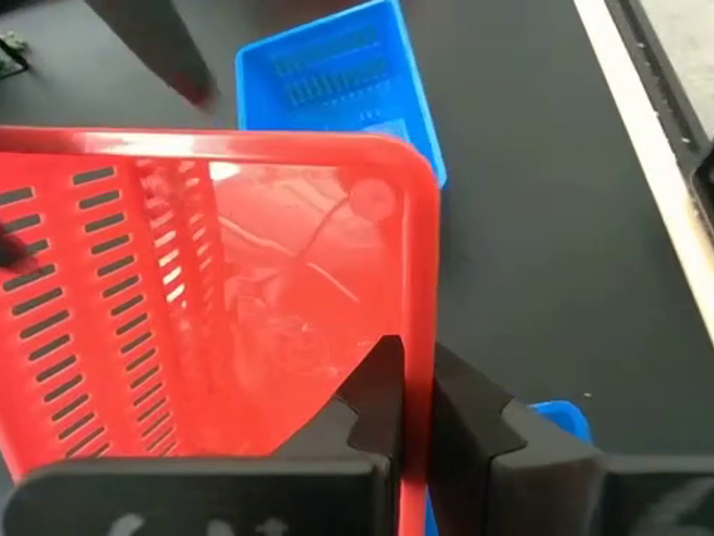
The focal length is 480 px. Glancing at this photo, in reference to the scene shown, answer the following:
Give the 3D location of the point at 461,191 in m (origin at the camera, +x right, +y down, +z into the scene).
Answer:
(0.068, -0.050, 0.313)

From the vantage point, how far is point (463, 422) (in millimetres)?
67

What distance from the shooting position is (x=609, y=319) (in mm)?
258

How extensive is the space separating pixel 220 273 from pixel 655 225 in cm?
24.4

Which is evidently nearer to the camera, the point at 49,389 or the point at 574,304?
the point at 49,389

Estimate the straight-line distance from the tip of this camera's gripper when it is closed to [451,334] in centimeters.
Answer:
17.6

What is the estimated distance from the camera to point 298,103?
0.37 m

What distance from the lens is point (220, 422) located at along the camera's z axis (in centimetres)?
17.4

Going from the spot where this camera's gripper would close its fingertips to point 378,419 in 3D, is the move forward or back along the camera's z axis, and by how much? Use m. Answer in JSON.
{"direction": "back", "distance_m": 0.042}

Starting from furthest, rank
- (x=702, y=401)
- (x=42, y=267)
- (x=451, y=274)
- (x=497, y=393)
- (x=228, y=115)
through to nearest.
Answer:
(x=228, y=115)
(x=451, y=274)
(x=702, y=401)
(x=42, y=267)
(x=497, y=393)

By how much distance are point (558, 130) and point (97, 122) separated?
0.39 meters

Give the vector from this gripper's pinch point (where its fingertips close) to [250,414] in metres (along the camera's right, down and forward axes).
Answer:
(-0.049, 0.031, 0.058)

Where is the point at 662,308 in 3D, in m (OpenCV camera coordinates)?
(0.164, 0.022, 0.253)

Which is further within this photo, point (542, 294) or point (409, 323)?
point (542, 294)

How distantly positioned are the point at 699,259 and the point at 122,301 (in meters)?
0.28

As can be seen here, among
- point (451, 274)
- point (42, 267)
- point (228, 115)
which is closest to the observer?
point (42, 267)

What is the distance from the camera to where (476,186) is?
12.25 inches

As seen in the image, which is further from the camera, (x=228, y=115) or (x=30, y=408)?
(x=228, y=115)

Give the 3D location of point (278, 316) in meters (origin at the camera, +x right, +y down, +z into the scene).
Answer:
(-0.025, 0.015, 0.154)

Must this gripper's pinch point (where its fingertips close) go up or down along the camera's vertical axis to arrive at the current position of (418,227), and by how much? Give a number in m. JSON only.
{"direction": "up", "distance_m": 0.027}

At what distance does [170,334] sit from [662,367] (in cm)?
23.6

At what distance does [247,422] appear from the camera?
16.9cm

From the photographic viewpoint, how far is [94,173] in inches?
5.52

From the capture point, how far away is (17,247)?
0.12 metres

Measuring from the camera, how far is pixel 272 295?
0.15m

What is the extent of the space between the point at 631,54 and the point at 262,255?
0.30m
